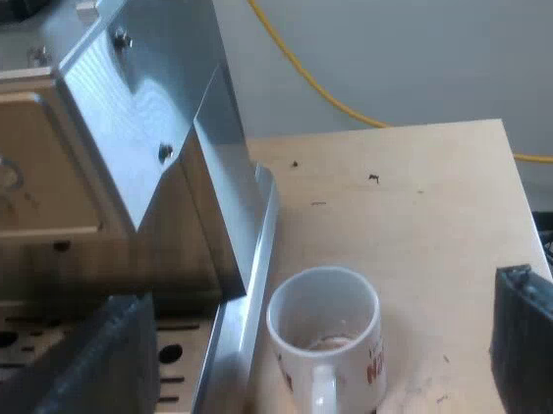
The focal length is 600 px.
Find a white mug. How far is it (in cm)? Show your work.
Position in the image: (359, 365)
Endpoints: (273, 347), (381, 336)
Size in the image = sqrt((381 - 273)^2 + (347 - 336)^2) = 109 px
Physical size: about 7.6 cm
Depth = focal length * physical size / size in the image = 600 * 7.6 / 109 = 41.8 cm
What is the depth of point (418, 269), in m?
0.57
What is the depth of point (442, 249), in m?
0.58
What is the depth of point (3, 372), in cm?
47.5
